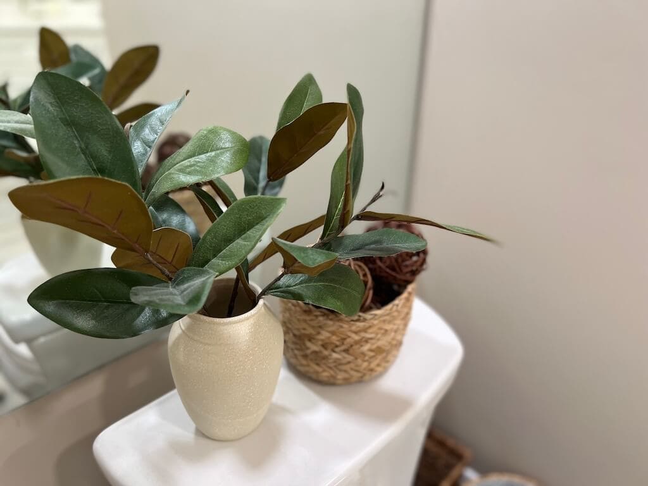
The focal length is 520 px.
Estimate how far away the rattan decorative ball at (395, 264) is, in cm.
63.1
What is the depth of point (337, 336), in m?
0.60
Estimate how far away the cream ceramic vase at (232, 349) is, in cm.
48.6
